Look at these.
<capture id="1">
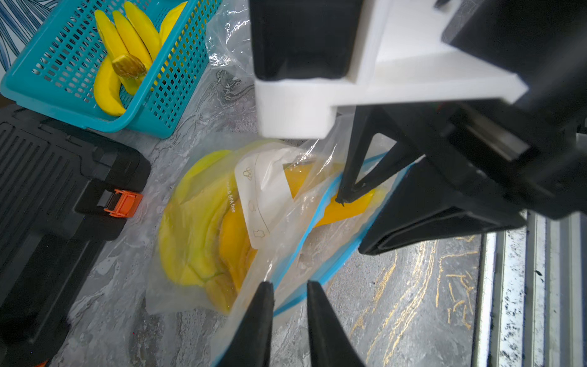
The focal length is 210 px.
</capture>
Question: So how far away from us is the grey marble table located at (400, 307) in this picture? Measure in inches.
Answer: approx. 10.0 inches

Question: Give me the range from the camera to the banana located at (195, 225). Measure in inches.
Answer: approx. 9.1 inches

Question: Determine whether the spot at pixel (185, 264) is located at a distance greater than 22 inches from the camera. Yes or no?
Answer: no

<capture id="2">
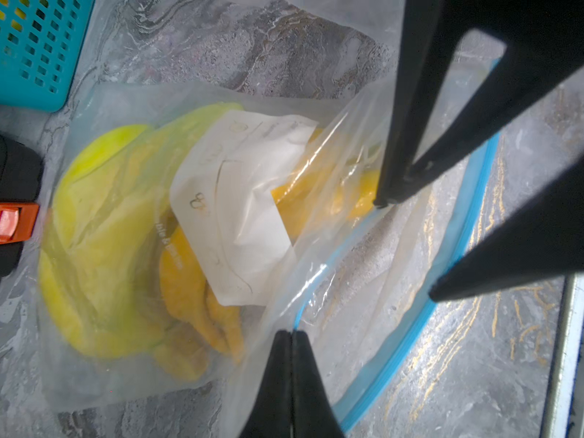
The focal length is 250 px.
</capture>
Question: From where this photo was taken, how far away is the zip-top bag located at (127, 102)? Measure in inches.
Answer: approx. 9.6 inches

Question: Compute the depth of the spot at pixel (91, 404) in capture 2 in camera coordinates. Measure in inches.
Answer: approx. 9.5 inches

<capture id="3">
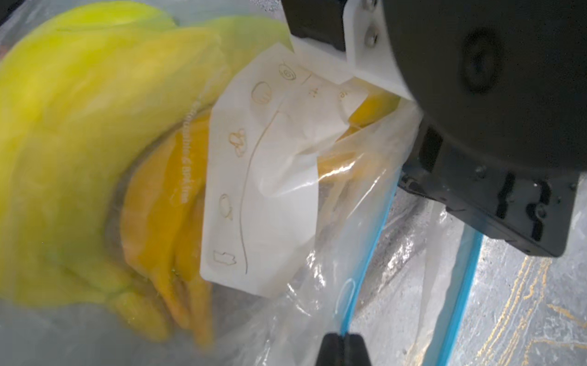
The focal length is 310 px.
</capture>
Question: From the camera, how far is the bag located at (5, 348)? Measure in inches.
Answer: approx. 8.6 inches

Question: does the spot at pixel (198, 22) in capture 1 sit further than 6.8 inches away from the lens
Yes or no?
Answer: yes

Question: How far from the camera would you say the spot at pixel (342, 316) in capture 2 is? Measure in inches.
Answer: approx. 7.8 inches

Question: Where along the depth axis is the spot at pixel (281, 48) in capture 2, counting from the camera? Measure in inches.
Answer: approx. 8.5 inches

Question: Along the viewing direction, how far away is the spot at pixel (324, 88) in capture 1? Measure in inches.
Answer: approx. 2.5 inches

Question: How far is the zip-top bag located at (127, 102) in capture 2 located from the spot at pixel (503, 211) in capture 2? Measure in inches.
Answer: approx. 13.7 inches

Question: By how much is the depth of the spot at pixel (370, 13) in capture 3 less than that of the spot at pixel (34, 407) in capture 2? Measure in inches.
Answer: 5.1 inches

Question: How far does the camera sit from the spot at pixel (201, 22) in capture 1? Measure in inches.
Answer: approx. 13.2 inches

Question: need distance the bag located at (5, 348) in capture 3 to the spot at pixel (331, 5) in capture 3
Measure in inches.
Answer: approx. 10.3 inches

